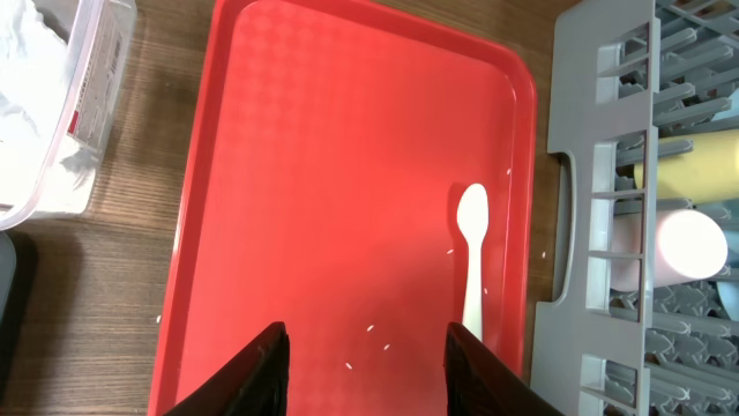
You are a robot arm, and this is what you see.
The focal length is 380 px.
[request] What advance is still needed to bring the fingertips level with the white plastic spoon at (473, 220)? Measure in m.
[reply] Roughly 0.230 meters ahead of the tips.
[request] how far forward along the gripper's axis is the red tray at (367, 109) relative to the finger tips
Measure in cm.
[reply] Looks like 26.0 centimeters.
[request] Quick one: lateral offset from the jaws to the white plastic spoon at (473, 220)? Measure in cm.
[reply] 9.4 centimeters right, more or less.
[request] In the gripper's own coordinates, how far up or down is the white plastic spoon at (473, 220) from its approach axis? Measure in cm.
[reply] You'd move 8.6 centimeters down.
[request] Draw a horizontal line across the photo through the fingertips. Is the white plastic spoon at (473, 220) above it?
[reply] Yes.
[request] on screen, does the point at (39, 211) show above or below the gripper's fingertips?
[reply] In the 2D image, the point at (39, 211) is above the gripper's fingertips.
